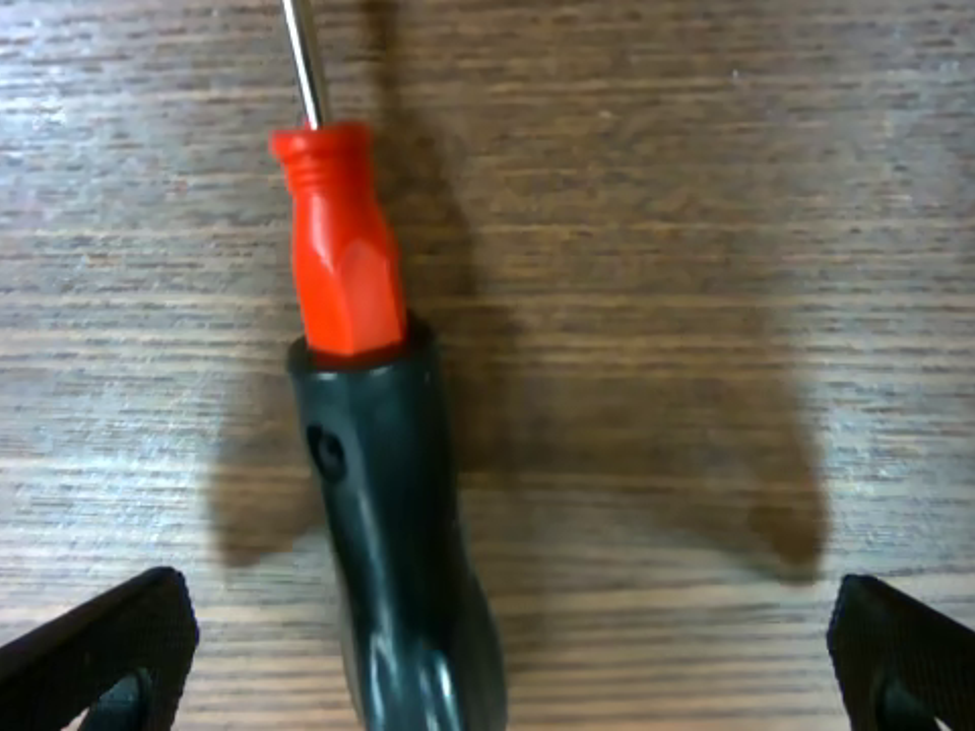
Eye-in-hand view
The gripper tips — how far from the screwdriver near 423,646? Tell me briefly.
roughly 0.016 m
